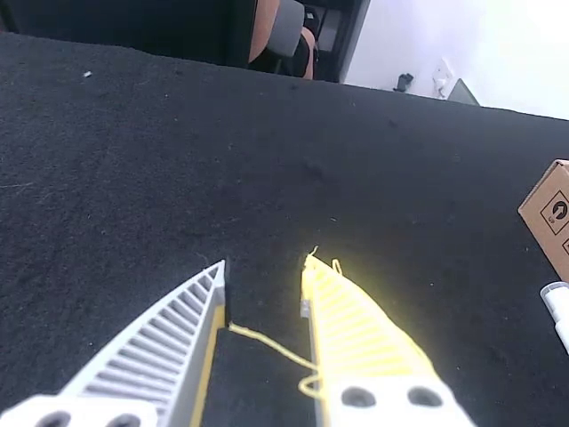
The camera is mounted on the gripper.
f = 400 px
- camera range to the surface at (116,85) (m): 0.356
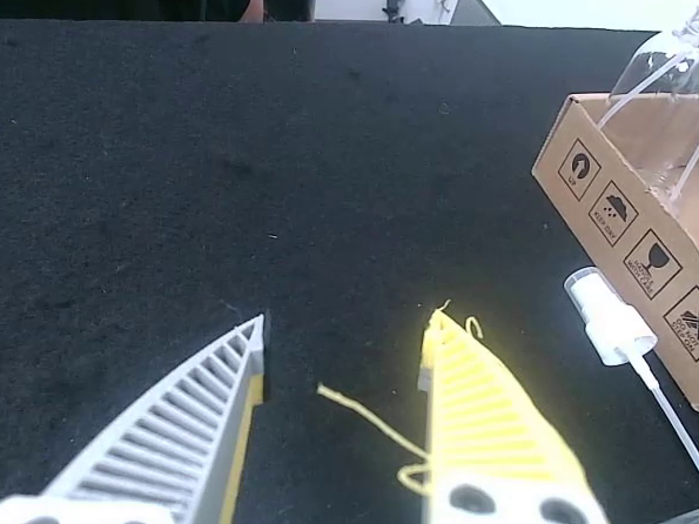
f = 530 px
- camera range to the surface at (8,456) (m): 0.185
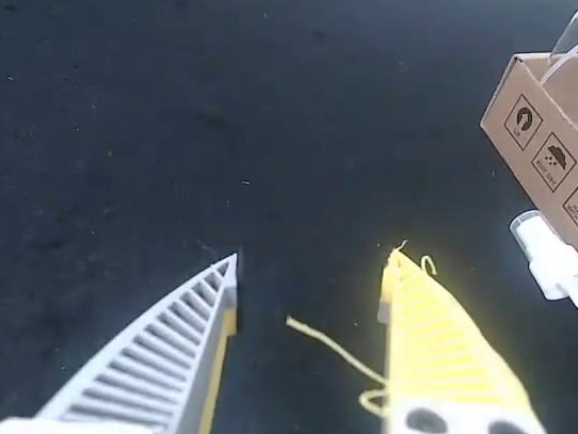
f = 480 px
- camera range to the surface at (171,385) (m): 0.089
